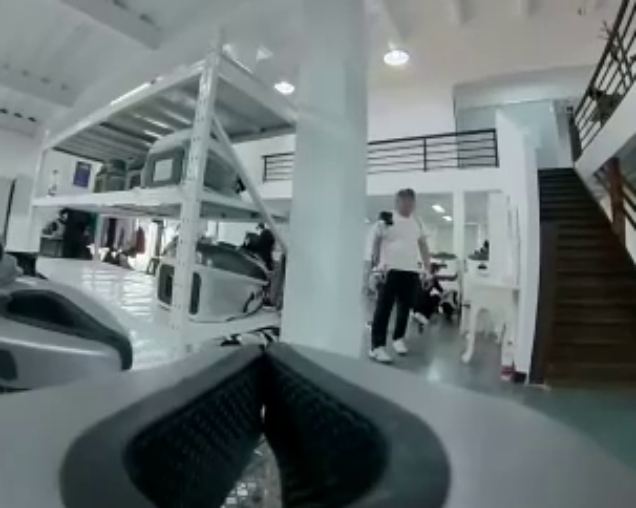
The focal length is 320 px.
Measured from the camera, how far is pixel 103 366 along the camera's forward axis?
143mm

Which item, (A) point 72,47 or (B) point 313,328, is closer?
(B) point 313,328

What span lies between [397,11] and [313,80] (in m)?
5.466

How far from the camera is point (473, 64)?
582.7cm

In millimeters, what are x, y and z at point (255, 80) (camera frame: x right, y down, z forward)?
(-248, -707, 1153)

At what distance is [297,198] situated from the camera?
129.2 centimetres

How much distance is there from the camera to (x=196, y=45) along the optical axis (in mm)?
1842

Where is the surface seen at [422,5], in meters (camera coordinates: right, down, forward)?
(2.137, -4.493, 4.744)

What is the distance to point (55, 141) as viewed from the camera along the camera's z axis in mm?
1742

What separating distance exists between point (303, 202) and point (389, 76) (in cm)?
684.2

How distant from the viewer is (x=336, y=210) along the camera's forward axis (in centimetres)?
119.8

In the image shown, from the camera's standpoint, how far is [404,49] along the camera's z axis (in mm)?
5890

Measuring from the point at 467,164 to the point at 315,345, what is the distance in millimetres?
6509

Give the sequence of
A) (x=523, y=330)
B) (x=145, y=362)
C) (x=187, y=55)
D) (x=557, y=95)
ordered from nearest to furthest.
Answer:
1. (x=145, y=362)
2. (x=187, y=55)
3. (x=523, y=330)
4. (x=557, y=95)

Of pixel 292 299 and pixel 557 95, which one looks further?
pixel 557 95

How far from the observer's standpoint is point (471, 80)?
592.9cm

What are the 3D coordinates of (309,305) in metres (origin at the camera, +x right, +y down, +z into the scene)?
(-0.031, 0.201, 1.253)

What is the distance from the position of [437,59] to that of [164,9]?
20.588ft

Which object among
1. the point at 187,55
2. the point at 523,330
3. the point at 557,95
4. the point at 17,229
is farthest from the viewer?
the point at 557,95

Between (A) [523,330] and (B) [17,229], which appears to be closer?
(A) [523,330]

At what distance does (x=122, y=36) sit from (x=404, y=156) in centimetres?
621.6

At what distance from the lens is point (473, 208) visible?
20.829 ft

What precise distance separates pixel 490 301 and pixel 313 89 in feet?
9.563
